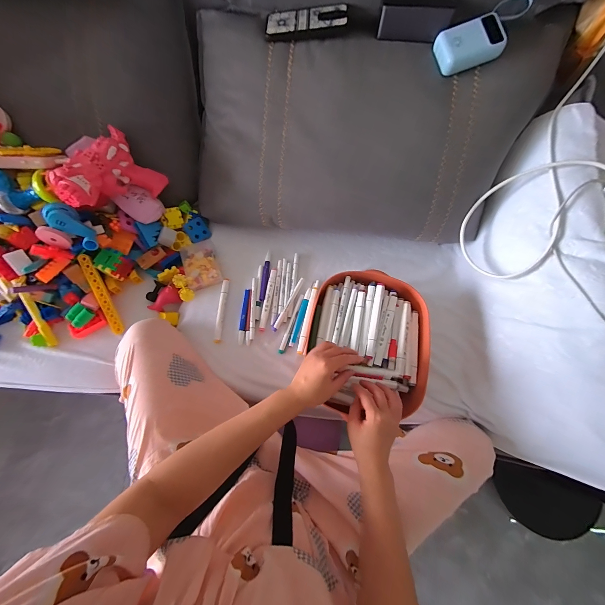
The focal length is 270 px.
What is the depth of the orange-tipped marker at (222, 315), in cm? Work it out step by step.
Opposite edges: (226, 279), (216, 343)
Actual size across the line of sight ~ 14.7 cm
Size in pixels = sqrt((226 - 216)**2 + (343 - 279)**2) = 65 px
Depth = focal length * actual size / size in pixels = 270 * 14.7 / 65 = 61.1 cm
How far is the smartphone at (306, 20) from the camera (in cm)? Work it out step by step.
Opposite edges: (265, 27), (348, 18)
Actual size across the line of sight ~ 16.0 cm
Size in pixels = sqrt((348 - 265)**2 + (27 - 18)**2) = 83 px
Depth = focal length * actual size / size in pixels = 270 * 16.0 / 83 = 52.0 cm
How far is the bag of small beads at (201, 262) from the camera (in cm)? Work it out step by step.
Opposite edges: (193, 243), (207, 287)
Actual size across the line of sight ~ 10.8 cm
Size in pixels = sqrt((207 - 193)**2 + (287 - 243)**2) = 46 px
Depth = focal length * actual size / size in pixels = 270 * 10.8 / 46 = 63.4 cm
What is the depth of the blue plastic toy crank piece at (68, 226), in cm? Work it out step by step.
Opposite edges: (42, 208), (98, 245)
Actual size across the line of sight ~ 13.2 cm
Size in pixels = sqrt((98 - 42)**2 + (245 - 208)**2) = 67 px
Depth = focal length * actual size / size in pixels = 270 * 13.2 / 67 = 53.2 cm
